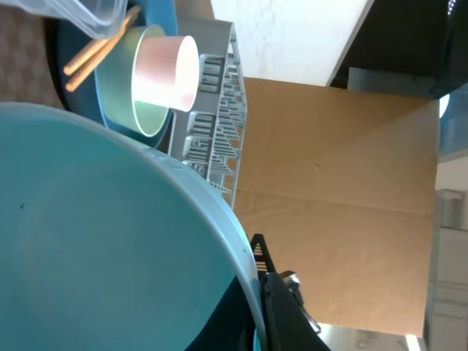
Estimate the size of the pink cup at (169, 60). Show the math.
Actual size ≈ 6.5 cm
Opposite edges: (160, 104), (174, 37)
Apparent size = √((174 − 160)² + (104 − 37)²) = 68 px
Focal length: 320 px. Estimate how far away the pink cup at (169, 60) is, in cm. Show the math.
Depth = focal length × actual size / apparent size = 320 × 6.5 / 68 = 30.6 cm
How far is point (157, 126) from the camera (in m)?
0.387
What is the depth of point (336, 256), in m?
1.063
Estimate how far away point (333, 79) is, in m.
1.091
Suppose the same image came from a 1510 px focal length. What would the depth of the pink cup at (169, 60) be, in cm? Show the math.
Depth = focal length × actual size / apparent size = 1510 × 6.5 / 68 = 144.3 cm
